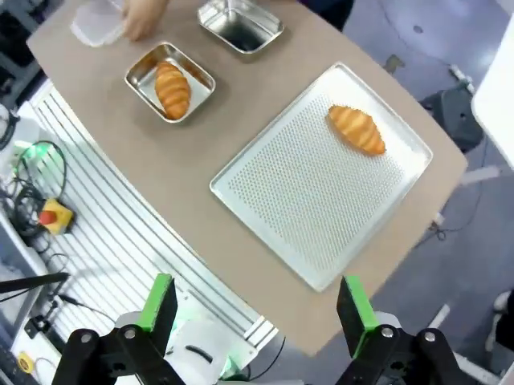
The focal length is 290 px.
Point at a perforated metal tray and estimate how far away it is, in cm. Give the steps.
Position in the image: (313, 196)
Endpoints: (273, 121), (379, 227)
Apparent size = √((379 - 273)² + (227 - 121)²) = 150 px
Actual size ≈ 31.0 cm
Depth = focal length × actual size / apparent size = 290 × 31.0 / 150 = 59.9 cm
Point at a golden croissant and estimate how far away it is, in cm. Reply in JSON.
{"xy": [356, 126], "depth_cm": 54.1}
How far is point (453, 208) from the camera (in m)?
1.45
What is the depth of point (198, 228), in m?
0.56
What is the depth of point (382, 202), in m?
0.57
